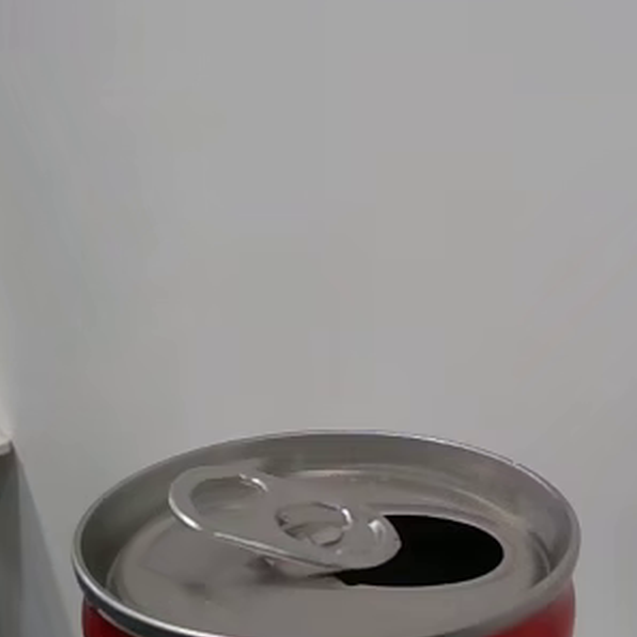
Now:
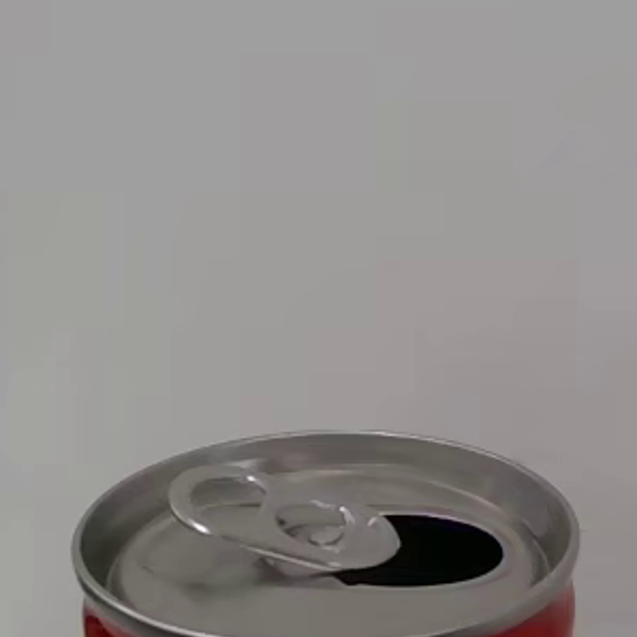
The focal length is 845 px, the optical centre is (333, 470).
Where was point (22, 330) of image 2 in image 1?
[376, 374]
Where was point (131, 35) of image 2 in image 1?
[450, 194]
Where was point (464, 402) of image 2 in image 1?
out of view
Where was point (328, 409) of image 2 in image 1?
[572, 401]
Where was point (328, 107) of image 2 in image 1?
[566, 227]
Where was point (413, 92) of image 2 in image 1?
[612, 216]
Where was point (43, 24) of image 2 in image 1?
[396, 190]
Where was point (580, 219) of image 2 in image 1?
out of view
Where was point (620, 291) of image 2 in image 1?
out of view
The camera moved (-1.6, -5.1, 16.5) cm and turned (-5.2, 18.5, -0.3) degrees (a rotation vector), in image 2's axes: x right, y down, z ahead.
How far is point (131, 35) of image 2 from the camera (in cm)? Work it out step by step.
Match in image 1: (450, 194)
Lens distortion: too large to triangulate
Estimated depth ≈ 24.7 cm
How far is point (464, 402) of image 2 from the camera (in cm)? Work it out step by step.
Match in image 1: out of view, so can't triangulate
Estimated depth ≈ 20.8 cm
